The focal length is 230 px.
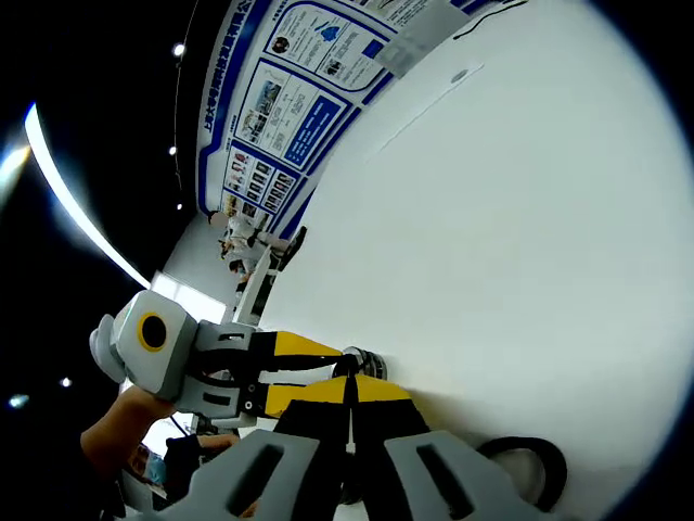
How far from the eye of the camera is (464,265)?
0.120 m

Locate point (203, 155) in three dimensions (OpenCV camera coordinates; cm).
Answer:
(-213.3, -163.2, 250.6)

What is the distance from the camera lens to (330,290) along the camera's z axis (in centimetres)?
27.6

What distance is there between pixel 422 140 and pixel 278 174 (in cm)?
286.7

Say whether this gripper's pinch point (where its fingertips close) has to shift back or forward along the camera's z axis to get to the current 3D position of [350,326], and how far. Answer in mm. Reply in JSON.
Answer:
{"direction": "forward", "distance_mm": 72}

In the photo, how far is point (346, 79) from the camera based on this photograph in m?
1.514

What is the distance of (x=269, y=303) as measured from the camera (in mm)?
630

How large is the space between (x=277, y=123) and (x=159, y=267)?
136.30 inches

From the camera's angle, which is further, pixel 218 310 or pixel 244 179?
pixel 218 310

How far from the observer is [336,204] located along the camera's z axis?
45.5 centimetres

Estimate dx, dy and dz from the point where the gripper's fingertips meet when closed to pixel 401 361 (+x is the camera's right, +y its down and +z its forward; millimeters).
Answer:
(26, -6, 2)

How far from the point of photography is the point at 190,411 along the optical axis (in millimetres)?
110

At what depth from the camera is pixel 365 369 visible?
0.415 feet

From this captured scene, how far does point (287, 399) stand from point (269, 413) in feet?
0.049

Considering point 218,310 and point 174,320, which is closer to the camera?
point 174,320

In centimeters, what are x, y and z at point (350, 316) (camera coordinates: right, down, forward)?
(0.0, 4.3, 20.5)

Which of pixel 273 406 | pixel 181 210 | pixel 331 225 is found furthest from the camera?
pixel 181 210

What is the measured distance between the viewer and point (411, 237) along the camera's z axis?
7.06 inches

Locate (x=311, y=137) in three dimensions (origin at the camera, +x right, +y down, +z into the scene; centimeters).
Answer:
(-42.4, -141.2, 214.9)

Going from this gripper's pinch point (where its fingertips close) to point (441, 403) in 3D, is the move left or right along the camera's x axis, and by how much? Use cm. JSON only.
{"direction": "right", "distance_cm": 4.0}

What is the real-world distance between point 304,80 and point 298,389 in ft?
7.668

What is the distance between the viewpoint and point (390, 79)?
1449 mm

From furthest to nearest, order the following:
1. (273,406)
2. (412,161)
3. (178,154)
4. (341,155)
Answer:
(178,154), (341,155), (412,161), (273,406)

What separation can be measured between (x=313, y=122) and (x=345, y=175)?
1957 mm

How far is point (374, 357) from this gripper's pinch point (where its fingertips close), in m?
0.016

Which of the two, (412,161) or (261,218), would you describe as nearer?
(412,161)

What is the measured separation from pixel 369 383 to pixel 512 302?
0.077 m
